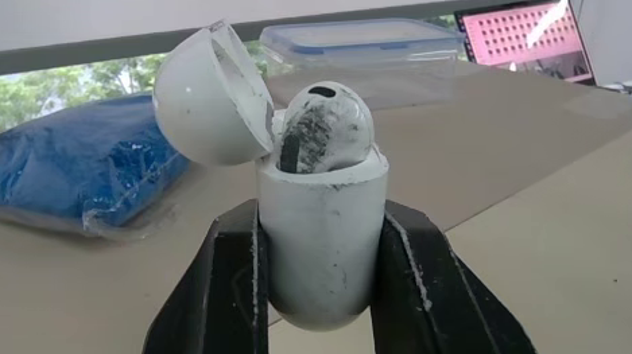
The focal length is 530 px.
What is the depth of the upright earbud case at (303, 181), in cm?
8.0
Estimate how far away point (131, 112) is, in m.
0.388
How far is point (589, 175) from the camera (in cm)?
40.6
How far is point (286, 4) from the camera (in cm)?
82.0
